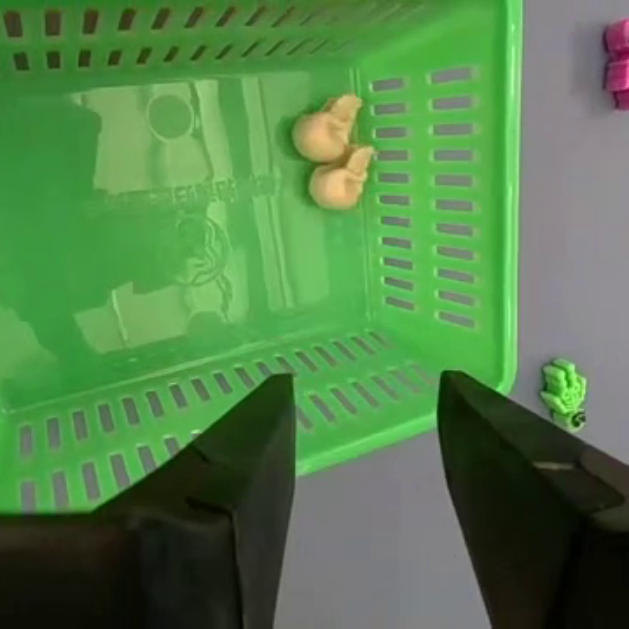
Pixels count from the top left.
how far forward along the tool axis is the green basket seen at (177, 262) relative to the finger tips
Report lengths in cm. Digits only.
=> 7
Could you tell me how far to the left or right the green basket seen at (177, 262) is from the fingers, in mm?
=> left 51
